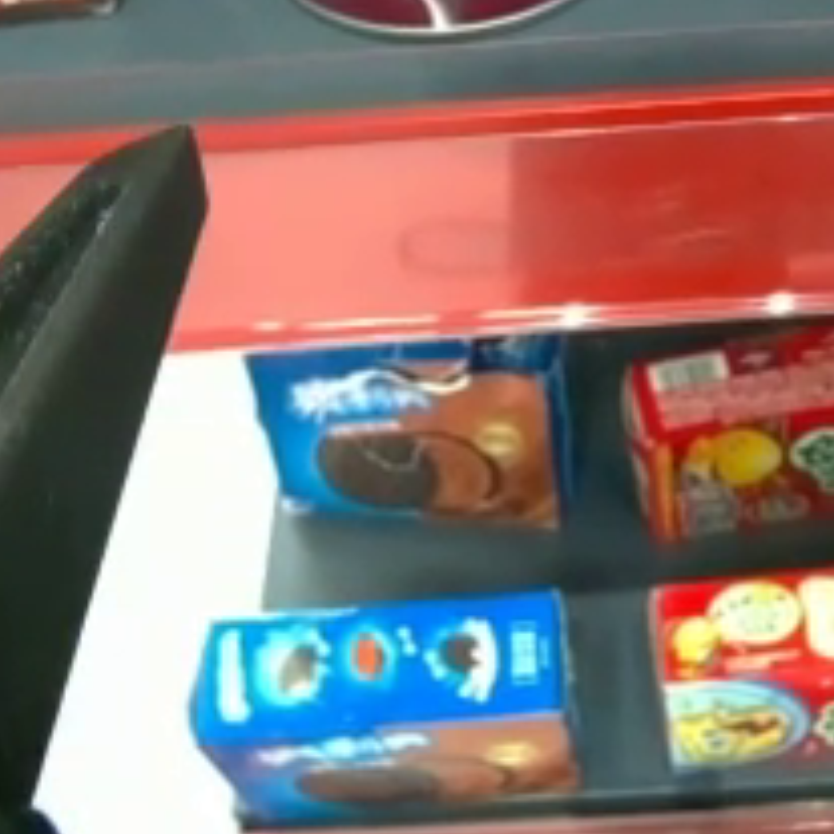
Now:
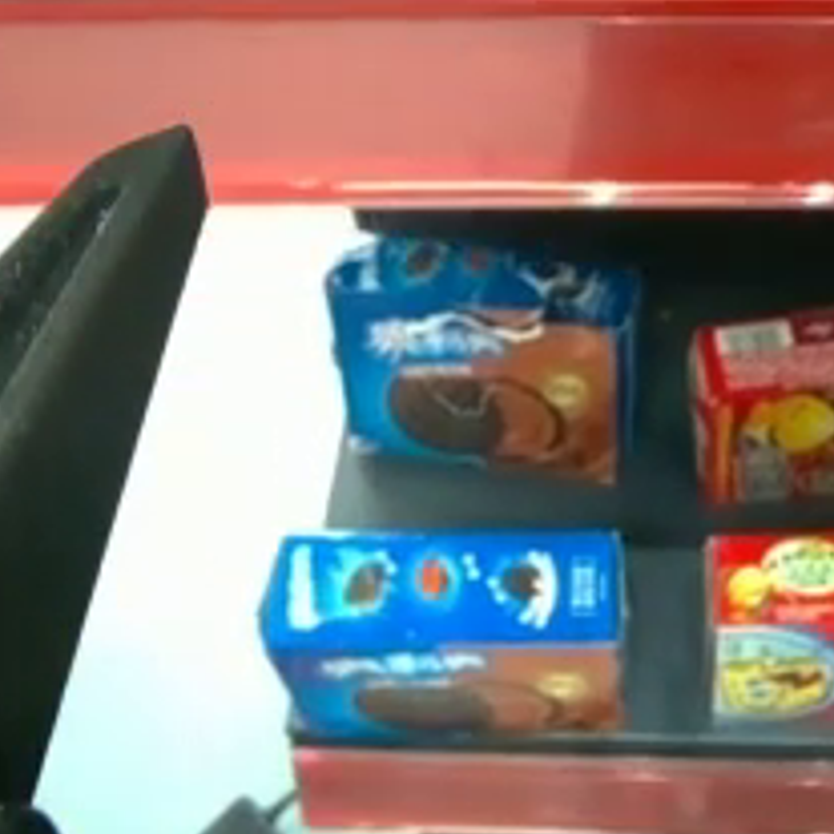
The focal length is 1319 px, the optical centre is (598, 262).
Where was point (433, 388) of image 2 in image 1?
[362, 445]
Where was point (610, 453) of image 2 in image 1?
[550, 498]
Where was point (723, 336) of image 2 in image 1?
[656, 372]
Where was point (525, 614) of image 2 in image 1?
[465, 687]
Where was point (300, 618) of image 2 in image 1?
[231, 709]
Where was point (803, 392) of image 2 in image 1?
[742, 426]
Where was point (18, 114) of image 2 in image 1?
out of view
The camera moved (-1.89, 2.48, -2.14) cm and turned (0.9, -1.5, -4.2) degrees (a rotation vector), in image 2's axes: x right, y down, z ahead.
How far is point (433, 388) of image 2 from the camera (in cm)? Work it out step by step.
Match in image 1: (362, 445)
Lens distortion: small
Without the rotation = (362, 445) rotated by (-0.9, 1.5, 4.2) degrees = (383, 449)
Parallax in y = 449 − 388 = 61 px
Pixels from centre = 449 − 262 = 187 px
Depth = (focal length × move down − pixels from centre × move ahead) ÷ parallax = (1319 × 2.48 − 187 × (-2.14)) ÷ 61 = (3271.12 − (-400.18)) ÷ 61 = 3671.3 ÷ 61 = 60.2 cm
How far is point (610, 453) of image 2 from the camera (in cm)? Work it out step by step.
Match in image 1: (550, 498)
Lens distortion: small
Without the rotation = (550, 498) rotated by (-0.9, 1.5, 4.2) degrees = (566, 516)
Parallax in y = 516 − 453 = 63 px
Pixels from centre = 516 − 262 = 254 px
Depth = (focal length × move down − pixels from centre × move ahead) ÷ parallax = (1319 × 2.48 − 254 × (-2.14)) ÷ 63 = (3271.12 − (-543.56)) ÷ 63 = 3814.68 ÷ 63 = 60.6 cm
